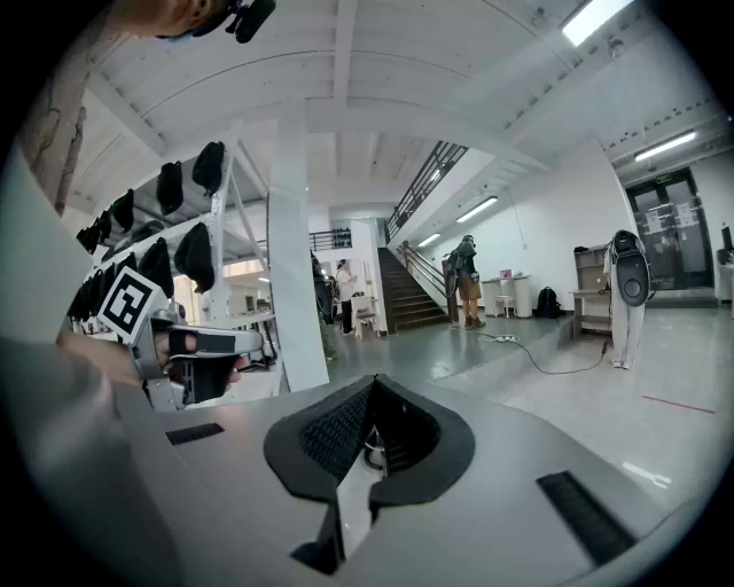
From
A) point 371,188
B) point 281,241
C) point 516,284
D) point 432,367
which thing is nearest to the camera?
point 281,241

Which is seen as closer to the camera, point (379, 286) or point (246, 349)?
point (246, 349)

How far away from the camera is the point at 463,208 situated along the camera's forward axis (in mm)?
3685

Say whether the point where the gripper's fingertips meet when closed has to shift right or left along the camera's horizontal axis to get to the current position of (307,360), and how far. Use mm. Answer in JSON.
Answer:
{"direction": "left", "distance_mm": 402}

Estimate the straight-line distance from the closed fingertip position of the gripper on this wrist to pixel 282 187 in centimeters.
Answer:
129.0

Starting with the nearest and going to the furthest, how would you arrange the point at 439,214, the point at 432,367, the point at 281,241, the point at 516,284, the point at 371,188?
the point at 281,241 → the point at 432,367 → the point at 516,284 → the point at 439,214 → the point at 371,188

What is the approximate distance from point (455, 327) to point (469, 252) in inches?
51.64

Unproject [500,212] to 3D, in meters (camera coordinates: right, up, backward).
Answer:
(2.725, 1.733, -3.088)

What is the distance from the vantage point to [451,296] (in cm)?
324.5

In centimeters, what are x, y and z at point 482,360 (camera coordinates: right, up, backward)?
(102.3, -65.5, -144.1)

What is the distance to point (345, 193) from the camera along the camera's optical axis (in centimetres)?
709.3

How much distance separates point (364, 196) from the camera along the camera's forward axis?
7295 mm

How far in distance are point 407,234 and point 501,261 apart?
275.5cm

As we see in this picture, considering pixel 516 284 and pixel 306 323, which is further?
pixel 516 284

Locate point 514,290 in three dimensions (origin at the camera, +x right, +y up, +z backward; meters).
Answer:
(2.584, 0.029, -2.712)

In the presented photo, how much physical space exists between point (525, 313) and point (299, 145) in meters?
3.85

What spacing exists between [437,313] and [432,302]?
409 millimetres

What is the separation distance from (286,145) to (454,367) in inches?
91.11

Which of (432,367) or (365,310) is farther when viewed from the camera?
(365,310)

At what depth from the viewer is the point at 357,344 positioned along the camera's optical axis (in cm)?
271.5

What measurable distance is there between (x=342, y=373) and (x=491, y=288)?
3.22 meters

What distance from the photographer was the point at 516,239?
2.84 meters

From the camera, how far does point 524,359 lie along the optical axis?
1.44m

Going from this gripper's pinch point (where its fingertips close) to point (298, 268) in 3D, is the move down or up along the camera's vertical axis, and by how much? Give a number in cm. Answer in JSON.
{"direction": "up", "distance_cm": 19.2}

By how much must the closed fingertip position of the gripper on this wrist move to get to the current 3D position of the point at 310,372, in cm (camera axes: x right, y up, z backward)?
(-39.6, -44.3, -87.4)

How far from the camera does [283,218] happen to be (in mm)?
962

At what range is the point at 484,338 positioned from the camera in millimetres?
2004
